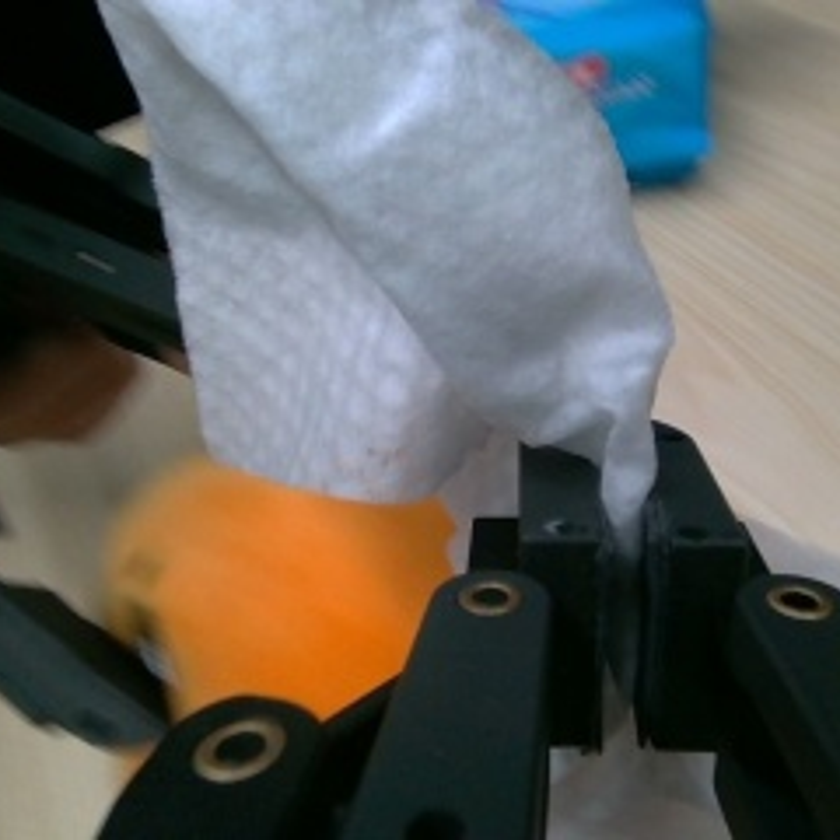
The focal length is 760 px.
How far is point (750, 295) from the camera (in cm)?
28.4
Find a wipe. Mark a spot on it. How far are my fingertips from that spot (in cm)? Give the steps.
Where the fingertips would meet: at (585, 464), depth ~ 11.2 cm
Wipe: at (425, 309), depth ~ 8.2 cm
Ahead = object depth - fingertip depth = 8.2 - 11.2 = -3.0 cm
Right of the fingertips ~ -2.0 cm
Down from the fingertips ~ -1.8 cm
Total distance = sqrt(ahead**2 + right**2 + down**2) = sqrt((-3.0)**2 + (-2.0)**2 + (-1.8)**2) = 4.0 cm
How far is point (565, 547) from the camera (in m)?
0.074
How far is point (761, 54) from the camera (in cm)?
39.9
